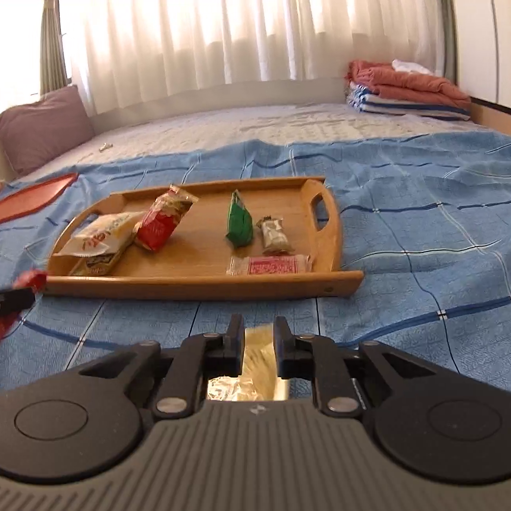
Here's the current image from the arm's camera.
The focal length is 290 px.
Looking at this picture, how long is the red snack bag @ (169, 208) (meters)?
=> 0.087 metres
